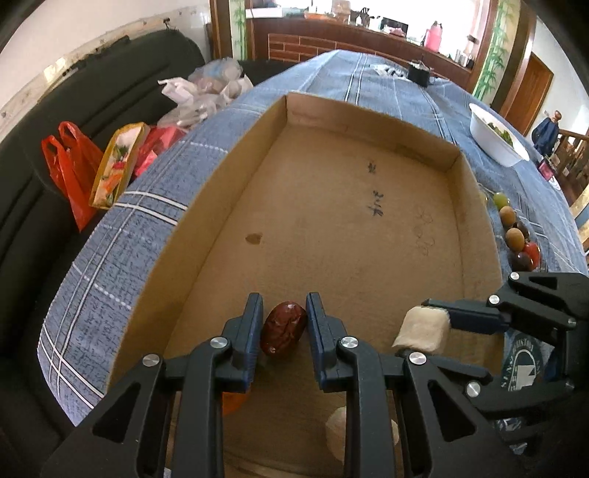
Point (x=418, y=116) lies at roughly 275 mm from the camera.
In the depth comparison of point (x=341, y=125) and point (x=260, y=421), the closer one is point (x=260, y=421).
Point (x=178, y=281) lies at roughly 121 mm from the camera.
